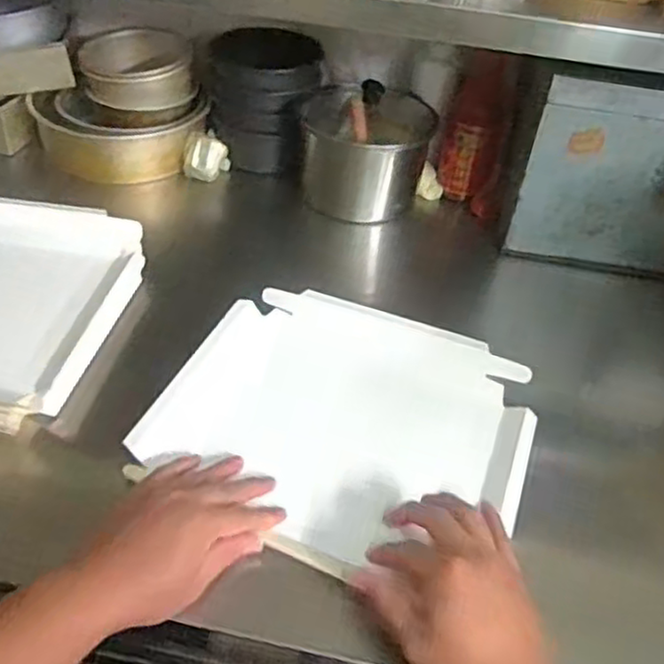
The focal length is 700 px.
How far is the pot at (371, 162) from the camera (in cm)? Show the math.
Edges: (369, 81), (369, 225)
Real span: about 21.0 cm
Apparent span = 225 - 81 = 144 px
Distance from the camera = focal length * real span / apparent span = 700 * 21.0 / 144 = 102.1 cm
